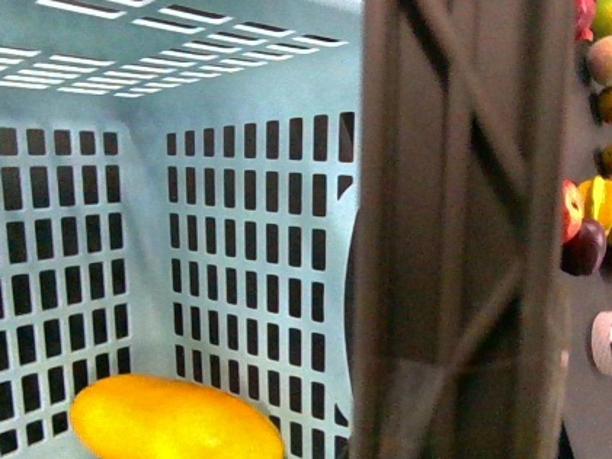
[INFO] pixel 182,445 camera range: 11.8 inches.
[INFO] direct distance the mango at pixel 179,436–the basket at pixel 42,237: 5.2 inches.
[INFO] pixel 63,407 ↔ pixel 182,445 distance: 3.3 inches.
